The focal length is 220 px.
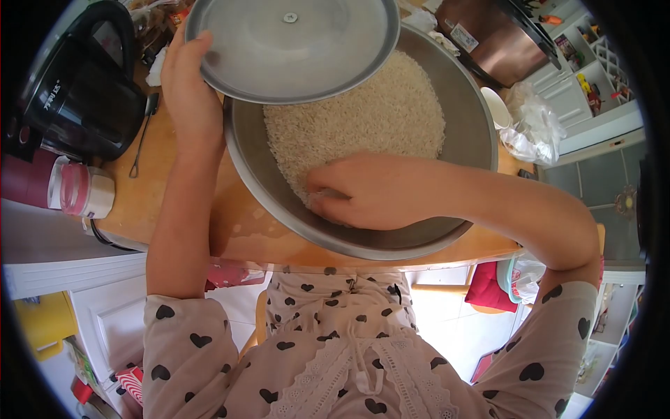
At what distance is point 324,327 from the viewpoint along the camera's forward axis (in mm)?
297

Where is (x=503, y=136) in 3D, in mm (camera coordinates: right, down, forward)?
(341, -138, 291)

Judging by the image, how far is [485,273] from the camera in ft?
1.989

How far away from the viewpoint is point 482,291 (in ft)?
1.941

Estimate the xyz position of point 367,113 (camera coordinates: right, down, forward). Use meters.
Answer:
(0.049, -0.116, 0.243)

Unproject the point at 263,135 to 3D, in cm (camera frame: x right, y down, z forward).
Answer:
(-7.0, -8.0, 22.2)

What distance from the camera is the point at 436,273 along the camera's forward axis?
106.1 centimetres

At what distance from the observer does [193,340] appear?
0.168 metres

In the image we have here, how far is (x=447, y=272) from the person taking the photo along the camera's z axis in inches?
41.58

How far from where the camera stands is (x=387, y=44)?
12.8cm

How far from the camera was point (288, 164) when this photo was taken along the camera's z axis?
0.767ft

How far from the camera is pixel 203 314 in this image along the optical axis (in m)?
0.200
